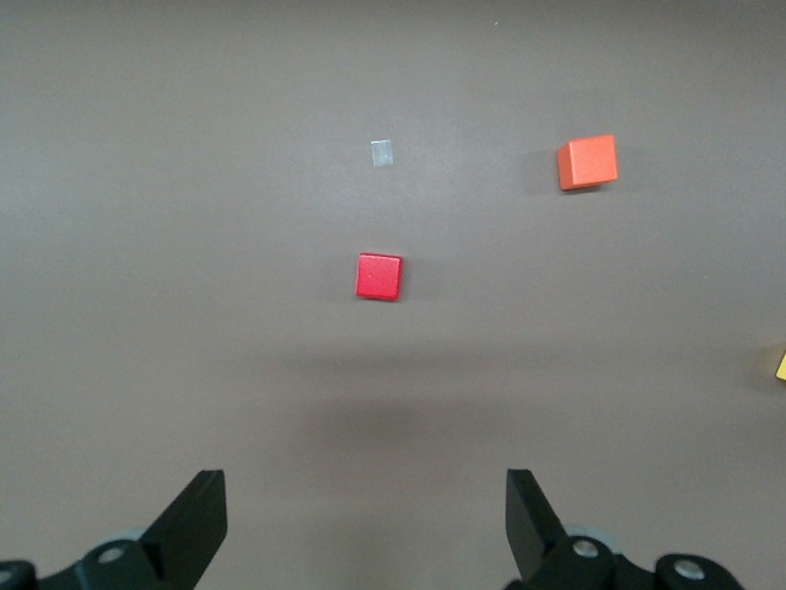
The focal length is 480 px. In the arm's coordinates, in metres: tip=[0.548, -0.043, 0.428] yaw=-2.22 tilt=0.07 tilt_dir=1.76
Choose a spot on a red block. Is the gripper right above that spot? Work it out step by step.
Red block: at (377, 269)
Spot straight below the gripper: (405, 301)
Offset right in the picture ≈ -0.031 m
Offset up in the picture ≈ 0.042 m
Picture right, in the arm's axes = (cos(yaw), sin(yaw)) = (cos(-2.22), sin(-2.22)) = (-0.605, -0.797)
Picture up, in the arm's axes = (-sin(yaw), cos(yaw)) = (0.797, -0.605)
Move = offset right × picture right + offset up × picture up = -0.031 × (-0.605, -0.797) + 0.042 × (0.797, -0.605) = (0.052, -0.001) m
Target = tip + move = (0.548, -0.043) + (0.052, -0.001) = (0.600, -0.044) m
Distance to move = √(0.052² + (-0.001)²) = 0.052 m
Lined up (within 0.02 m)? 0.052 ≥ 0.02, so no
